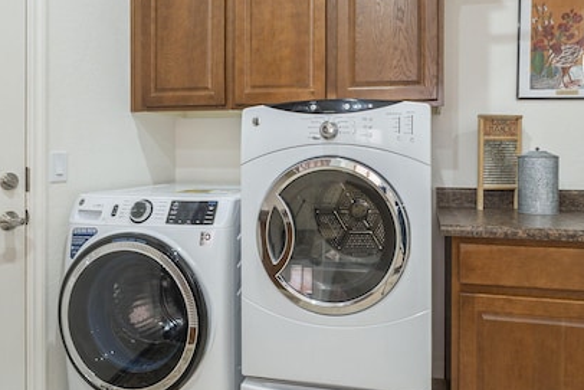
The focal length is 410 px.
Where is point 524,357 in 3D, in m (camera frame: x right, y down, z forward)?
(0.84, 0.58, 1.46)

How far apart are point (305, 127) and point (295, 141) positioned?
2.6 inches

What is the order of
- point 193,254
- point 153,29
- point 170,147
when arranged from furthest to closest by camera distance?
point 170,147, point 153,29, point 193,254

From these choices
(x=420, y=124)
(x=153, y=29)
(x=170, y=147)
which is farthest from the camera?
(x=170, y=147)

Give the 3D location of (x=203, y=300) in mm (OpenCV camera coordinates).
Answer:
(-314, 378, 1634)

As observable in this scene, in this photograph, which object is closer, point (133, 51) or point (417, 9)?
point (417, 9)

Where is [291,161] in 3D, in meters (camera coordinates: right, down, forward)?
(0.00, -0.13, 1.56)

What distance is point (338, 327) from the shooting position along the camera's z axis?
1.54m

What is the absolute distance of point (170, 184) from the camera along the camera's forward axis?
7.87 ft

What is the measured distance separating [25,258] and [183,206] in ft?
2.02

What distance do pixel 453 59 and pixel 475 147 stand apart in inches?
18.6

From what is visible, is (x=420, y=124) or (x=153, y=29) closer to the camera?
(x=420, y=124)

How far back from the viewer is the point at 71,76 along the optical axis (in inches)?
72.9

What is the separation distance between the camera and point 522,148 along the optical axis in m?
1.98

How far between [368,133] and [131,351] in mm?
1263

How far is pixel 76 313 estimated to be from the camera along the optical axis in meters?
1.77

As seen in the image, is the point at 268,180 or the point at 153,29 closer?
the point at 268,180

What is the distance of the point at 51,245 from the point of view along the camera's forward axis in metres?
1.83

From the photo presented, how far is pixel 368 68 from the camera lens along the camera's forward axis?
1728 mm

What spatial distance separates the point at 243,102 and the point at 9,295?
115cm

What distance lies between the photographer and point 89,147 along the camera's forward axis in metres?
1.98

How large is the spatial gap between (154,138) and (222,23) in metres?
0.80

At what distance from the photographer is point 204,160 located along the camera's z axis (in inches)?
101
